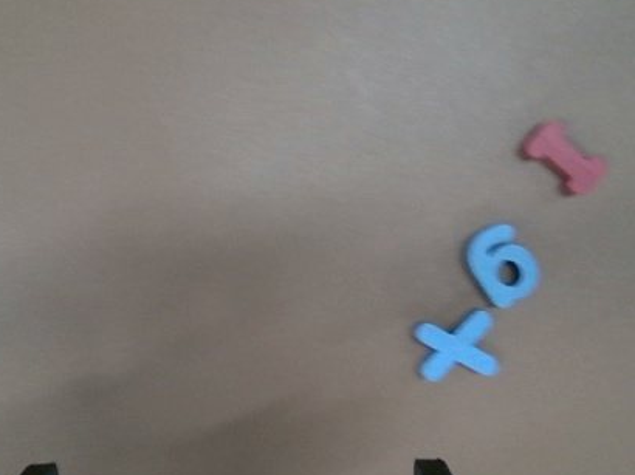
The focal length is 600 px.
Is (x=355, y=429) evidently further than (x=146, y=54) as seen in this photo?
Yes

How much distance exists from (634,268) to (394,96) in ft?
0.422

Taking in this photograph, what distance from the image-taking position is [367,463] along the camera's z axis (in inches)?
10.61

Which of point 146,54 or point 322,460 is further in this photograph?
point 322,460

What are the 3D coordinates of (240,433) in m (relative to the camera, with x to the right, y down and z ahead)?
(-0.034, 0.088, 0.264)

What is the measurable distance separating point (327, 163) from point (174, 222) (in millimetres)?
70

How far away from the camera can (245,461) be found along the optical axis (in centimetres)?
26.6

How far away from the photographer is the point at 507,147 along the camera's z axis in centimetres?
25.8

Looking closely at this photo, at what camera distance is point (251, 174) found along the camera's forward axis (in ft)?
0.829

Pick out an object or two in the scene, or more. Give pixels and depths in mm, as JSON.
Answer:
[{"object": "red letter", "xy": [564, 157], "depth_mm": 253}]

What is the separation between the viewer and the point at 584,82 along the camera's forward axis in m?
0.258

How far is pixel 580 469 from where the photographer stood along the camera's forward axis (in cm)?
27.6

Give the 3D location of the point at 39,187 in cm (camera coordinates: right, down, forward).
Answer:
(-11.8, -2.1, 24.7)

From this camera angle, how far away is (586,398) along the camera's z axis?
273 mm

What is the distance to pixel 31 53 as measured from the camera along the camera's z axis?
0.792 ft

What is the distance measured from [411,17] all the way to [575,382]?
174 mm

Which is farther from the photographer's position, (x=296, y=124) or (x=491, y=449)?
(x=491, y=449)

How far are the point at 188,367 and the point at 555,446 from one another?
0.554ft
